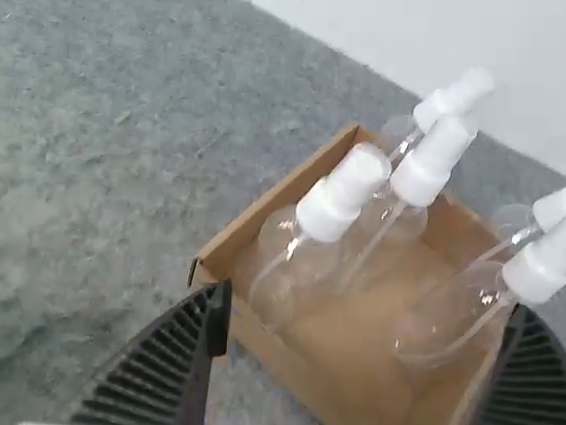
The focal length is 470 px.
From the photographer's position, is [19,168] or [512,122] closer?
[19,168]

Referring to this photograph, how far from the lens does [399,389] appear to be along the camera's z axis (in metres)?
0.339

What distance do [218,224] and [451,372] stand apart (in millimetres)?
196

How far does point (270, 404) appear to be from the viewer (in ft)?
1.005

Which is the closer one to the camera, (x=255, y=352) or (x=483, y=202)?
(x=255, y=352)

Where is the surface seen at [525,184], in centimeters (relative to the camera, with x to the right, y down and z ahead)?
(25.4, -2.9, 49.2)

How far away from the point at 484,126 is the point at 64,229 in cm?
43.3

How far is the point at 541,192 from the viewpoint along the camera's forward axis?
1.615 feet

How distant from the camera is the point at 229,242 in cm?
29.7

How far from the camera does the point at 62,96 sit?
1.254ft

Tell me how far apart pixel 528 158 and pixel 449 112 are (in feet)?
0.940

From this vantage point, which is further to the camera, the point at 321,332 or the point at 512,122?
the point at 512,122

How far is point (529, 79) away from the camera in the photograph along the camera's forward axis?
0.459 m

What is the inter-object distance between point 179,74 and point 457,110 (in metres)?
0.258

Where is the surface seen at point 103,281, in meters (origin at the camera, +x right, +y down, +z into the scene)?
(-0.119, 0.045, 0.315)

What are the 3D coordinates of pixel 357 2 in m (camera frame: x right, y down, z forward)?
(0.077, -0.217, 0.484)

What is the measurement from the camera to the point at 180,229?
1.154 feet

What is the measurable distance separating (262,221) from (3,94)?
0.753 ft

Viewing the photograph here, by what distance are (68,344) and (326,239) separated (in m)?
0.172

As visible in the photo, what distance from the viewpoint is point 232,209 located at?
0.375 meters

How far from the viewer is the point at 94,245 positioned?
326mm
